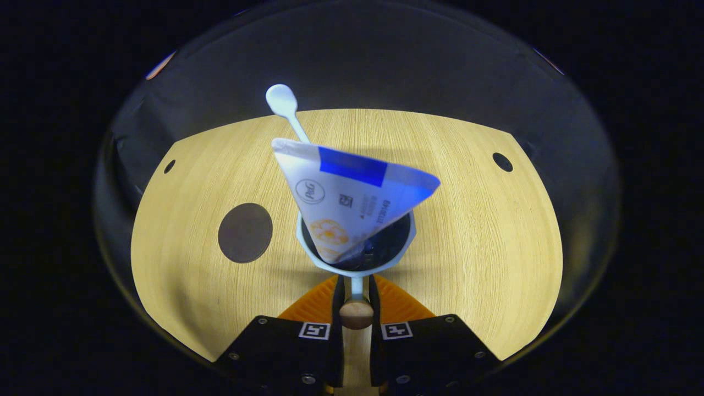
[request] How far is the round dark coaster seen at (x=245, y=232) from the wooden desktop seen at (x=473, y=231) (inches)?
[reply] 12.7 in
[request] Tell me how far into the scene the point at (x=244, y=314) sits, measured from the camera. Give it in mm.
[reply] 157 mm
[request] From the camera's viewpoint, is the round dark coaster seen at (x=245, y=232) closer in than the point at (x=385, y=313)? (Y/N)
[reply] N
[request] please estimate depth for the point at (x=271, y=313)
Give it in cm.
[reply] 16.3 cm
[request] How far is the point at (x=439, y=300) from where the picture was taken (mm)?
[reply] 167 mm
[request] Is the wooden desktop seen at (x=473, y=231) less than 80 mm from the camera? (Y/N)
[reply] N
